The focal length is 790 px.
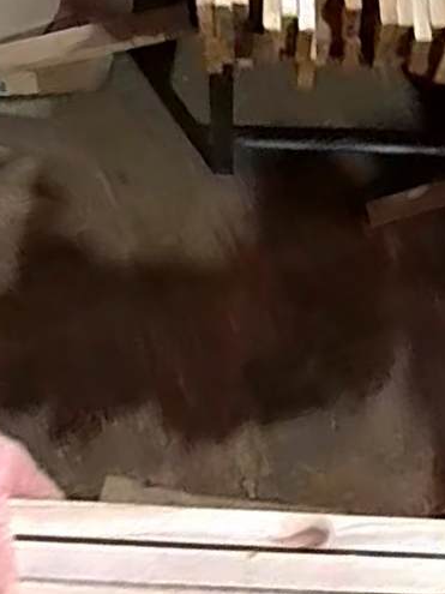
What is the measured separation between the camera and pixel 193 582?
0.473 metres

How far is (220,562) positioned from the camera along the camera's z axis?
47.5cm

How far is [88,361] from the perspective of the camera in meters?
1.310

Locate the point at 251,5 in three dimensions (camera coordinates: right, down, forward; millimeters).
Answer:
(32, -333, 864)

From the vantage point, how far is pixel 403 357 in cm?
124.3

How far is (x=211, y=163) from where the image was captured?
4.655 feet

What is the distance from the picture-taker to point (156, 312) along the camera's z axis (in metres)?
1.325

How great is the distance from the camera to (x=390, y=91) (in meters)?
1.305

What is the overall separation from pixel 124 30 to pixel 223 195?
0.323 meters

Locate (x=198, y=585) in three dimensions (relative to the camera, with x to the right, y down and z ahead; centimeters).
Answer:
(-1.2, 15.8, 47.3)

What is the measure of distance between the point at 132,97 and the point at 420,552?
1.126 metres

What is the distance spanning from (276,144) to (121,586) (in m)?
0.967

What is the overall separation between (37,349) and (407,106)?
73.7 centimetres

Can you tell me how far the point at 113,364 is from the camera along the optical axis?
130.5cm

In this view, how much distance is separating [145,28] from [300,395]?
635 mm

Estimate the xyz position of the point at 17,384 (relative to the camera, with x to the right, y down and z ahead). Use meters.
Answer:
(-0.318, 0.130, 1.301)

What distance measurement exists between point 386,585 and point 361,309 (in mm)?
815

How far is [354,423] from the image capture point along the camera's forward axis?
1219mm
